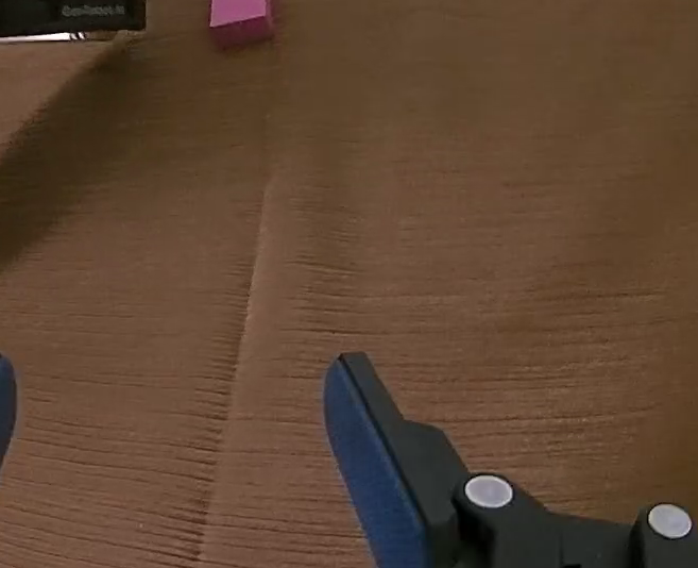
Where along the depth axis is the table at pixel (605,248), counting from the camera? I need it in centimeters. Roughly is fine. Say it as you would aloud.
Answer: Twenty-two centimetres
Where along the depth axis is the pink block at pixel (242,3), counting from the camera? I need it in centimeters. Roughly is fine. Say it as you would aloud.
Answer: Thirty-one centimetres
Where along the depth axis is the spot at (324,160), counting from the camera? I need it in centimeters. Roughly is fine. Say it as you would aloud.
Answer: Twenty-six centimetres
Where along the depth axis is the spot at (58,193), counting from the camera? I need it in centimeters. Roughly is fine. Say it as you would aloud.
Answer: Twenty-seven centimetres
Where along the depth axis is the spot at (276,465), counting from the camera? I need it in centimeters. Roughly is fine. Say it as you would aloud.
Answer: Twenty centimetres
